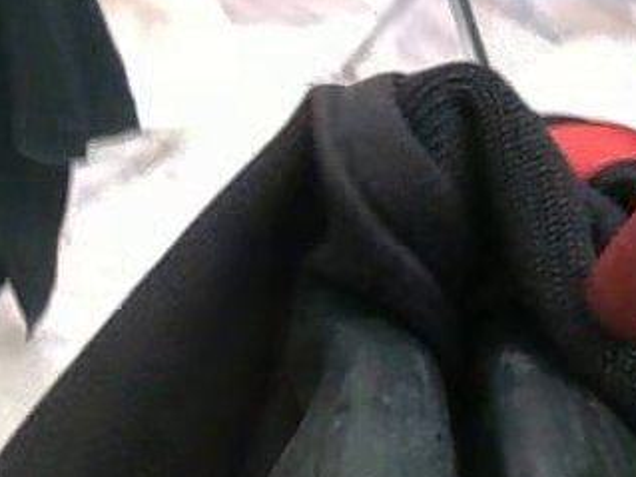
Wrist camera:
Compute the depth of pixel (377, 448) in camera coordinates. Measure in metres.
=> About 0.060 m.
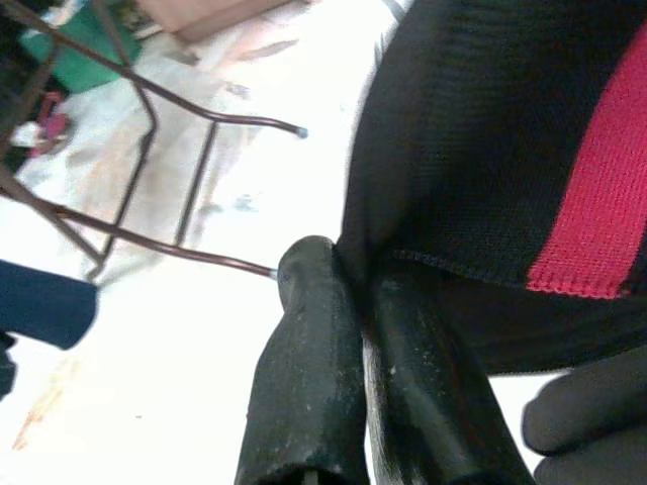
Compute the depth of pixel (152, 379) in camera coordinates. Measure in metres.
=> About 0.917 m.
